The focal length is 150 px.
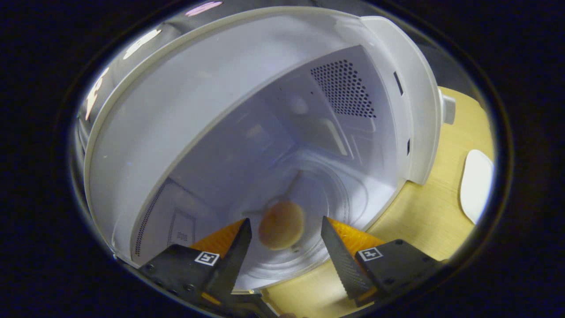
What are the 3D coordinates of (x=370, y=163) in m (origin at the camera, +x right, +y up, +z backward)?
(0.109, -0.002, -0.152)

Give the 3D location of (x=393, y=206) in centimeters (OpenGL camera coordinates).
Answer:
(17.0, -7.6, -15.6)

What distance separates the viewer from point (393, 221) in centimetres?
14.0

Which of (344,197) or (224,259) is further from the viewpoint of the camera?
(344,197)

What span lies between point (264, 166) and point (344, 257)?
25.6 cm

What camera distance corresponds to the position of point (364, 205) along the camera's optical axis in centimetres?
15.0

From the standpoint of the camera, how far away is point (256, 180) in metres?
0.299

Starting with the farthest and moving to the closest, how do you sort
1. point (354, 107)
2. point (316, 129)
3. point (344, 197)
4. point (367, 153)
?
point (316, 129), point (344, 197), point (367, 153), point (354, 107)

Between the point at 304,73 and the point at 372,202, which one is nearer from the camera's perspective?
the point at 304,73

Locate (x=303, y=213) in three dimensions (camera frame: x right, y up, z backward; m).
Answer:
(0.029, -0.083, -0.189)

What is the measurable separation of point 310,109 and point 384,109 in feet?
0.343

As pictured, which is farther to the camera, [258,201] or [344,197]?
[258,201]

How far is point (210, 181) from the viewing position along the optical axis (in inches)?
10.03

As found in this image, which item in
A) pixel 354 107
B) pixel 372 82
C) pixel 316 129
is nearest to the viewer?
pixel 372 82

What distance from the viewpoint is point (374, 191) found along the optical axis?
154 millimetres

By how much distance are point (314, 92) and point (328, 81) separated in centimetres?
3.3

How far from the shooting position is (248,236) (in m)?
0.128

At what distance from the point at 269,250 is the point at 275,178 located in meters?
0.153

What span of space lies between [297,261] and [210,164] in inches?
9.40

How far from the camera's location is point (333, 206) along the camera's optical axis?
0.173m

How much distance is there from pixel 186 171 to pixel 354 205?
28.9 cm

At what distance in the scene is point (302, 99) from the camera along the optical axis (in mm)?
160

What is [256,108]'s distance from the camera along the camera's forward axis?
0.257m
